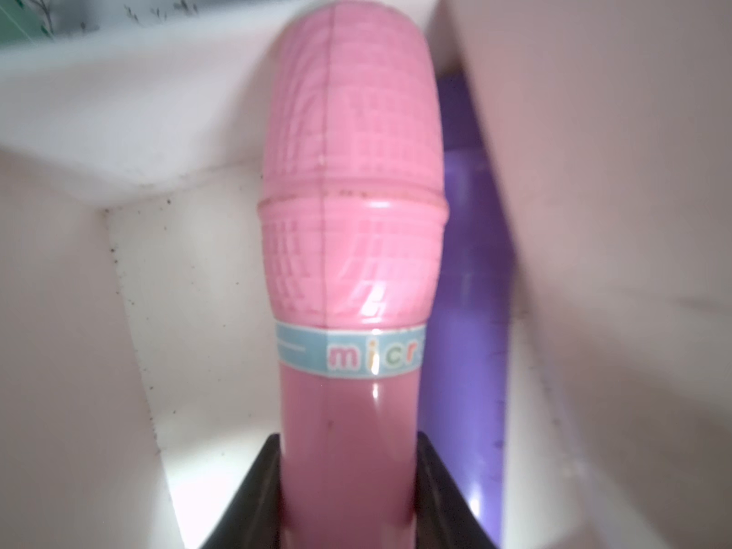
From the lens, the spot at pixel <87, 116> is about 69 mm away.
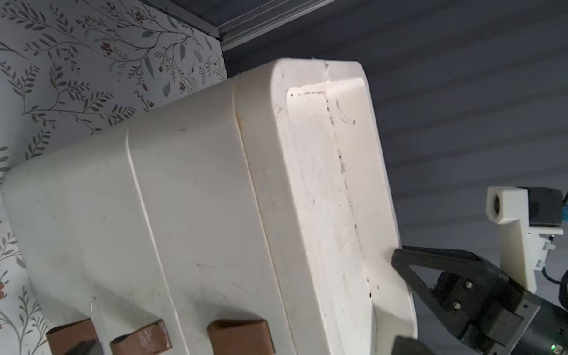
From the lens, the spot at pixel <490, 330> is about 296 mm away.
